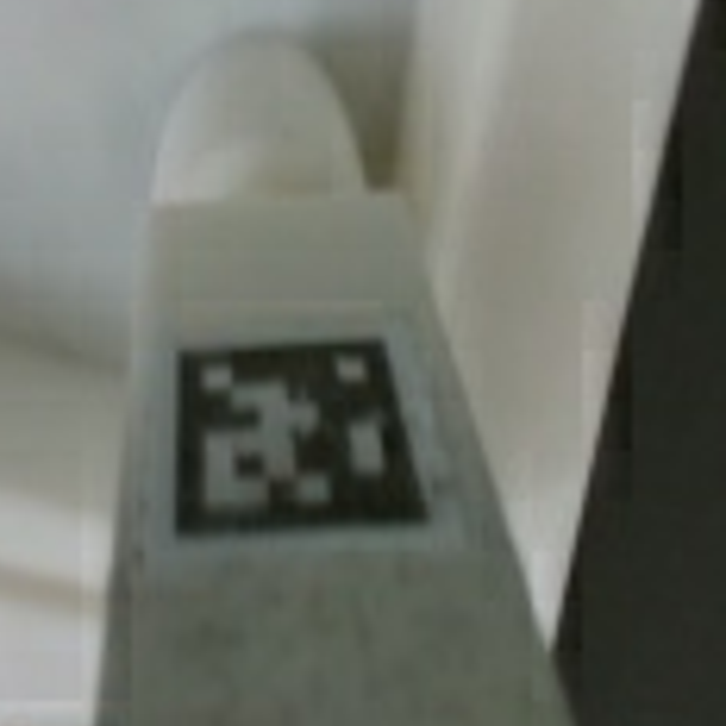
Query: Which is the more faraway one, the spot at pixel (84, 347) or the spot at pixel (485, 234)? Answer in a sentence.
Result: The spot at pixel (84, 347) is further.
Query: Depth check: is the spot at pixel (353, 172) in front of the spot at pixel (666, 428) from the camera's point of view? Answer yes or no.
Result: yes
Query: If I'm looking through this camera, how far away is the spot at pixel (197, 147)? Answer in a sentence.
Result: It's about 13.3cm away.
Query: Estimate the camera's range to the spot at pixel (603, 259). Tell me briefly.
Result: 13.0cm, roughly.
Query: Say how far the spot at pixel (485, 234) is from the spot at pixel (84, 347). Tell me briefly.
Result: Straight line: 6.5cm.
